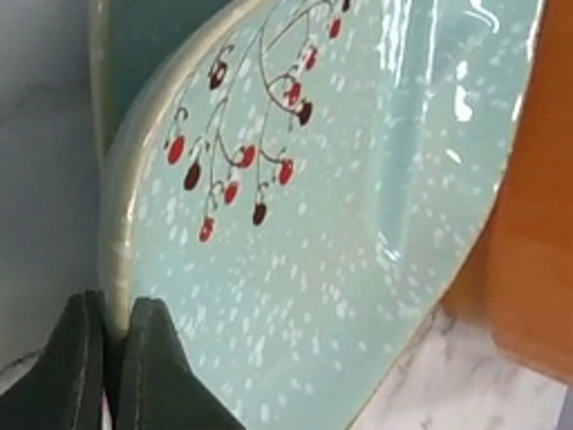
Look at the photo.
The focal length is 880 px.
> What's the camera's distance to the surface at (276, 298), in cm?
approximately 21.7 cm
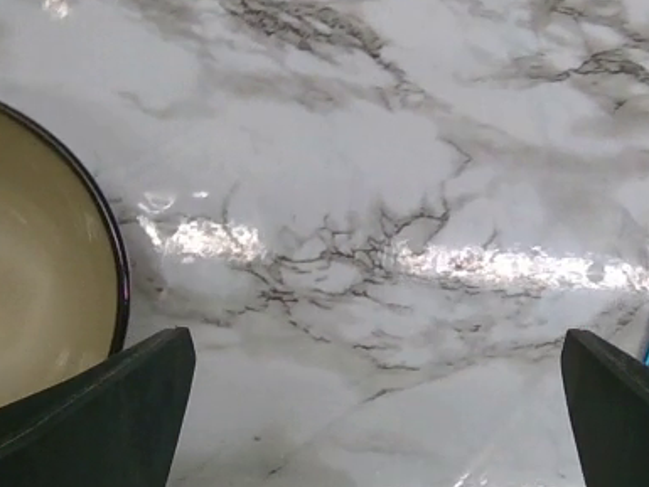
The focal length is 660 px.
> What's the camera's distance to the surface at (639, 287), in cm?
approximately 29.6 cm
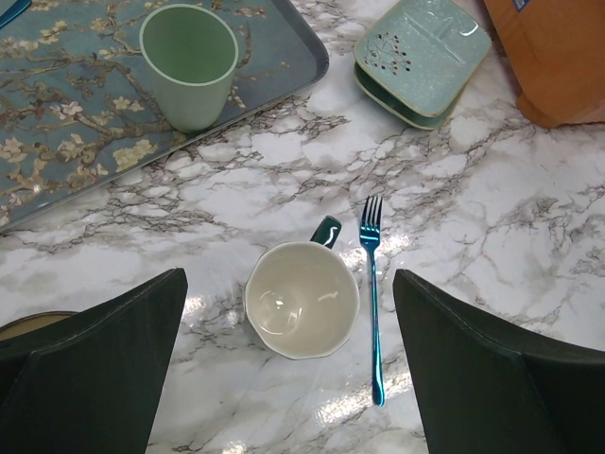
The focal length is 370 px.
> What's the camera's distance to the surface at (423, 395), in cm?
approximately 11.5 cm
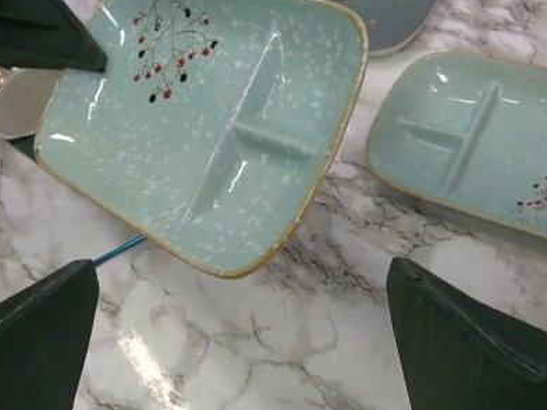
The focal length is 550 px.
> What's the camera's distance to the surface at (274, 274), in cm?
approximately 43.1 cm
